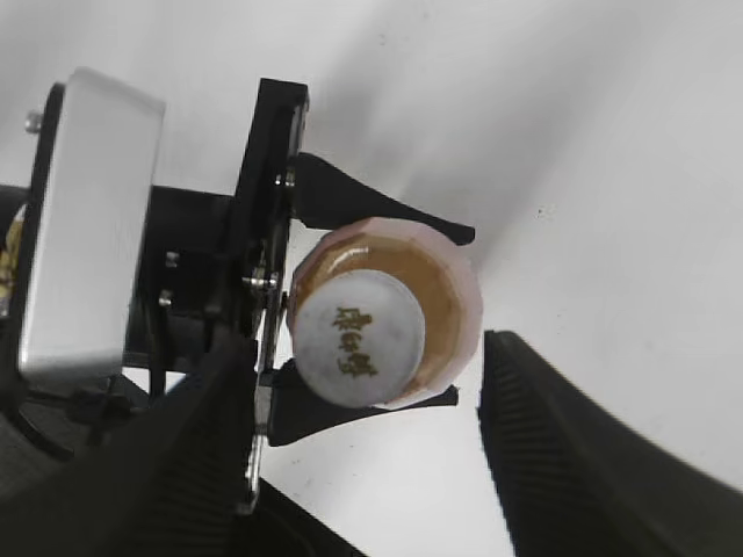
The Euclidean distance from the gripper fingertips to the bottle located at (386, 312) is 0.015 m.
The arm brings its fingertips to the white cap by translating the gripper 0.002 m to the left, 0.012 m up and 0.001 m forward.
